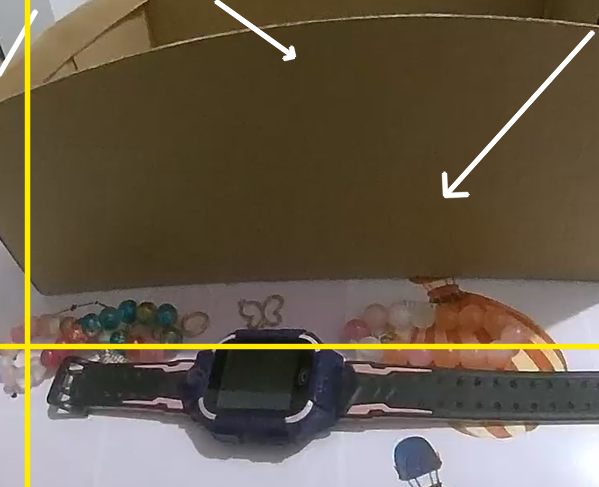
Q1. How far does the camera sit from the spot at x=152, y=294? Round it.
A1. Approximately 9 in.

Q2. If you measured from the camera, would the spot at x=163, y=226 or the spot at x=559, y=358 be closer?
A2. the spot at x=559, y=358

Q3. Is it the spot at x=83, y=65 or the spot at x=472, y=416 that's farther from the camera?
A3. I think the spot at x=83, y=65.

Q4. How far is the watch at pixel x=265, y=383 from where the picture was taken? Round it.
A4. Roughly 6 in.

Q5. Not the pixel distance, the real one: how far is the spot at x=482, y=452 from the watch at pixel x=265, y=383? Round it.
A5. Close to 3 in.

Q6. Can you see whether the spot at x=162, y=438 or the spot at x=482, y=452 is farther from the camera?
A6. The spot at x=162, y=438 sits farther back.

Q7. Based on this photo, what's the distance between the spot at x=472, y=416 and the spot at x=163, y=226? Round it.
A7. The distance is about 6 in.

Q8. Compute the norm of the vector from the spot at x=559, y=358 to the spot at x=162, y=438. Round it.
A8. Estimated: 6 in.

